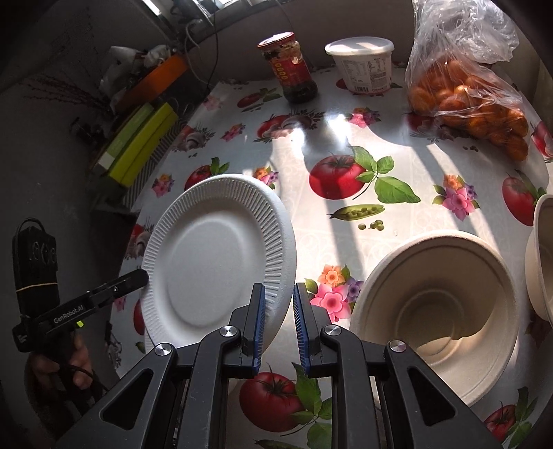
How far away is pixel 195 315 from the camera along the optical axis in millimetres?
158

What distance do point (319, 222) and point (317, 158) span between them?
95 mm

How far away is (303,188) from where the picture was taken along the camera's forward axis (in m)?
0.246

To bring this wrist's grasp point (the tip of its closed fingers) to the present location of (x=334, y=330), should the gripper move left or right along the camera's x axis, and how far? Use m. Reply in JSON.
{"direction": "right", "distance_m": 0.023}

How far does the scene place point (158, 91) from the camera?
0.449 m

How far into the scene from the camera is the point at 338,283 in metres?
0.184

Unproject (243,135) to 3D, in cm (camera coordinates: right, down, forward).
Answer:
(-5.9, -18.4, 36.0)

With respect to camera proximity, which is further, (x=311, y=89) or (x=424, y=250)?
(x=311, y=89)

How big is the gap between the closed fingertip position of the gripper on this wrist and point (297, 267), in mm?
81

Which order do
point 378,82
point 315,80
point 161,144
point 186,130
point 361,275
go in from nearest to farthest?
point 361,275 → point 378,82 → point 315,80 → point 186,130 → point 161,144

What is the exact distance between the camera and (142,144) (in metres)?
0.459

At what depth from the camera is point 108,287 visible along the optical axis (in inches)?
5.87

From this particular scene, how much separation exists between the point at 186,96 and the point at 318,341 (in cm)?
76.7

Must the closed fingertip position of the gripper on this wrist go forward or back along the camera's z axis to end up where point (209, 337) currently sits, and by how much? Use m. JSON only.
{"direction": "back", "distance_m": 0.056}

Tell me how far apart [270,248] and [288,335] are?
0.095 m

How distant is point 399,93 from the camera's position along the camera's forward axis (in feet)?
0.839

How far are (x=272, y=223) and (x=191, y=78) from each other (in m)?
0.696

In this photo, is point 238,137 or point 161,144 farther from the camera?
point 161,144

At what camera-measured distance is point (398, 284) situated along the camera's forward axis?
133 millimetres

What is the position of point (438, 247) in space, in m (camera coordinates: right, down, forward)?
(0.113, 0.009, 0.116)

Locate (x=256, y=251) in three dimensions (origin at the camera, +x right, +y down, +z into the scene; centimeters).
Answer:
(-1.4, 1.2, 14.9)

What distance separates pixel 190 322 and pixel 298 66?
390 mm

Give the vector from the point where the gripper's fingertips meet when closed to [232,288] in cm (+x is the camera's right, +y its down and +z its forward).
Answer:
(-3.3, 0.3, 2.1)

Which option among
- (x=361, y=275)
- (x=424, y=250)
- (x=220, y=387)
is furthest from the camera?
(x=361, y=275)

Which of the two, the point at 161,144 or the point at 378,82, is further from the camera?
the point at 161,144

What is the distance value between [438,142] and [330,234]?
7.53 inches

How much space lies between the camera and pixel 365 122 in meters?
0.254
